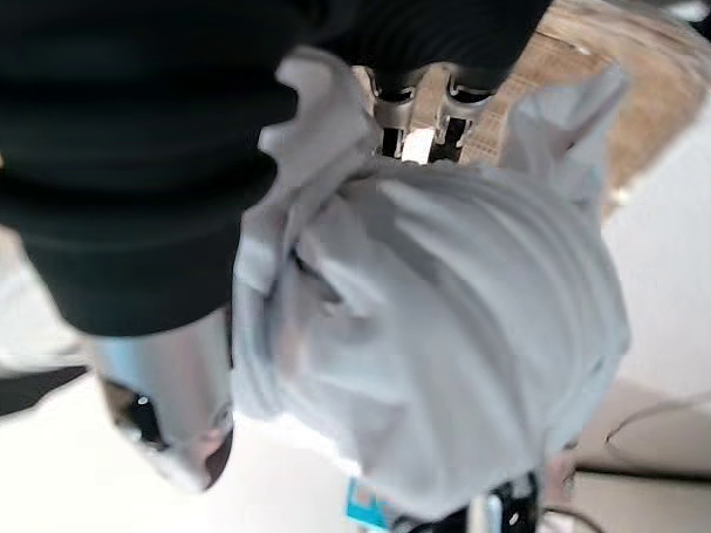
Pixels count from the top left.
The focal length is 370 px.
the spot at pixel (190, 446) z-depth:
80 mm.
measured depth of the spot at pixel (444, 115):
132 mm.
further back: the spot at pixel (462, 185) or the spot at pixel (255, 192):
The spot at pixel (462, 185).
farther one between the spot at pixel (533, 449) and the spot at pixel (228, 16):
The spot at pixel (533, 449).
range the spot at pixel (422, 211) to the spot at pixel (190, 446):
79 mm.
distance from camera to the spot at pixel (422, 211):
97 mm.
